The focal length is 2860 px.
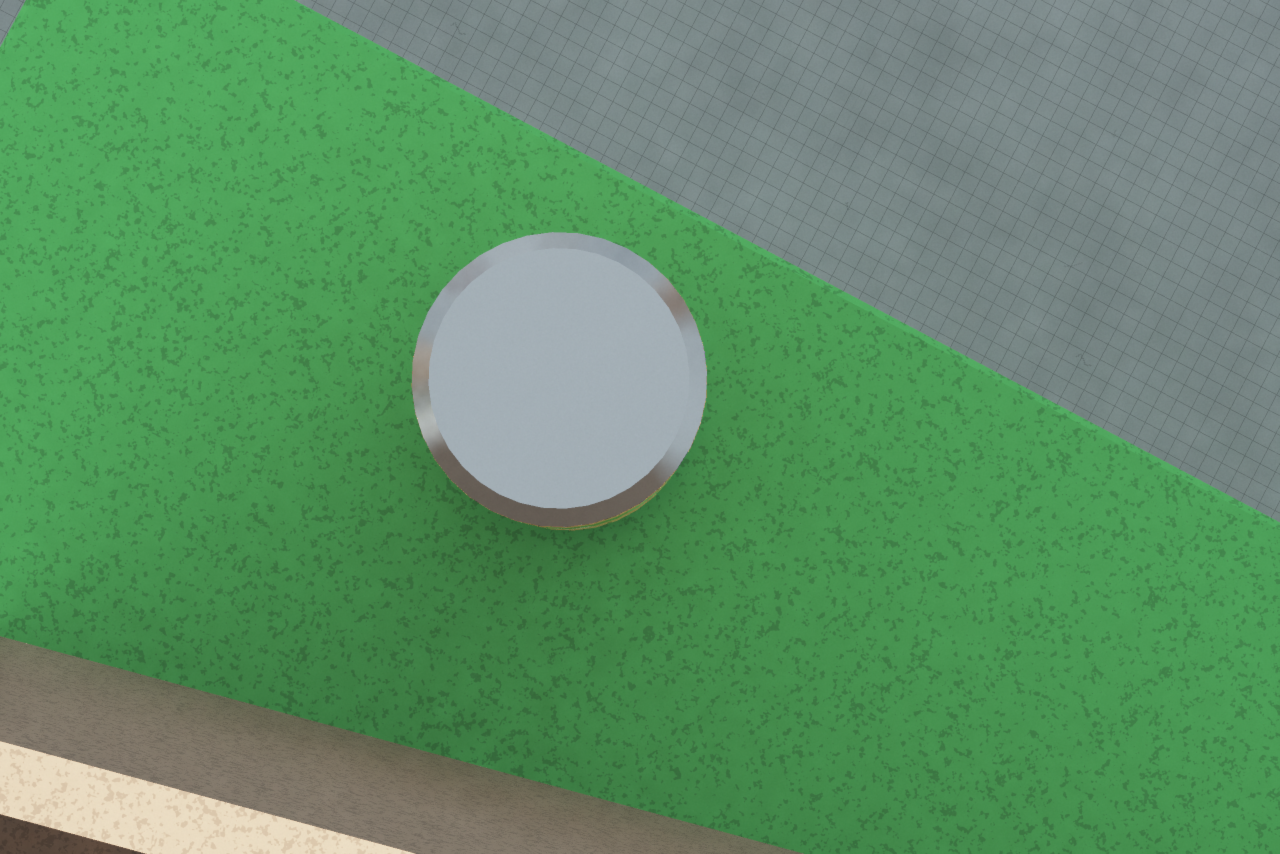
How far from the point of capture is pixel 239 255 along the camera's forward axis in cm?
75.8

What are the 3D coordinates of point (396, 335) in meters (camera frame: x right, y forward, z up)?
(-0.064, 0.758, 0.024)

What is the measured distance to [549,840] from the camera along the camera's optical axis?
24.34 inches

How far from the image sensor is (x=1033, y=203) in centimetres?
141.3

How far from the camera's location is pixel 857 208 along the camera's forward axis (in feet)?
4.63

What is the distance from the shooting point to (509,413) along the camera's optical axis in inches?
24.99

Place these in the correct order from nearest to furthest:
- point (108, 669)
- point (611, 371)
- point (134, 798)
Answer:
point (134, 798)
point (611, 371)
point (108, 669)

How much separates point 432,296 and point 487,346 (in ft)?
0.41

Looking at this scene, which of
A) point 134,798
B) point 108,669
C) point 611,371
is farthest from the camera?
point 108,669

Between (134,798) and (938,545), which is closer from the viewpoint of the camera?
(134,798)

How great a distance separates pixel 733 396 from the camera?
0.76 metres

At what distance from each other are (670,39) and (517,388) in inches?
31.58

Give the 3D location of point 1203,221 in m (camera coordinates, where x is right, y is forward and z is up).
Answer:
(0.278, 1.413, 0.101)

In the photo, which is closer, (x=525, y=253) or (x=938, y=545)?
(x=525, y=253)

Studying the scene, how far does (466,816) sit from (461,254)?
0.19 metres

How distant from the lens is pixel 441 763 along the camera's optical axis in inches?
28.76

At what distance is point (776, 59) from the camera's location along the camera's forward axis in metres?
1.42

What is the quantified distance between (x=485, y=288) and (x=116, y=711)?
126 mm

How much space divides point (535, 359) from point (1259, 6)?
871mm

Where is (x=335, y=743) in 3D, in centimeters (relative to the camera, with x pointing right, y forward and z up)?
(-7.5, 70.7, -7.8)

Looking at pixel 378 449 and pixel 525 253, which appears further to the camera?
pixel 378 449

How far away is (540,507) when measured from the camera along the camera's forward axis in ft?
2.08

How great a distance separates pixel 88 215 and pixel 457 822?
234mm
